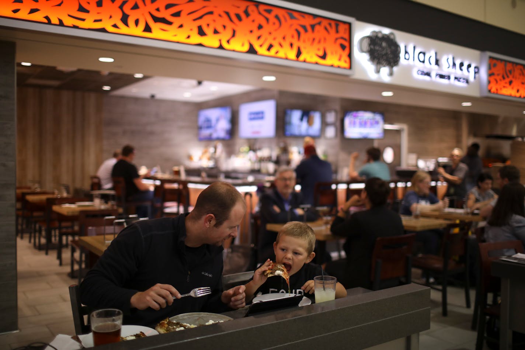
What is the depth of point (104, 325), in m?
1.304
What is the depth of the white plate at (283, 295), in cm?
176.1
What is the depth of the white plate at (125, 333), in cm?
154.8
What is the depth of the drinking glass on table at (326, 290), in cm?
179.0
